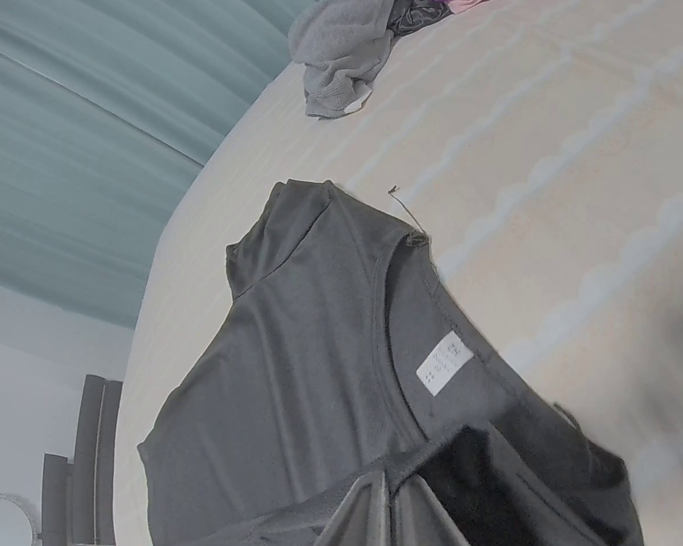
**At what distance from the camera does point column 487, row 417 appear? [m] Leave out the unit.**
0.121

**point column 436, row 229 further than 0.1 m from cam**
Yes

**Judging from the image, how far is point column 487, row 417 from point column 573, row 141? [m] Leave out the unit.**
0.177

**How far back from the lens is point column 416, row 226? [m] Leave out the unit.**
0.215

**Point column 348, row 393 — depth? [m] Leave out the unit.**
0.188

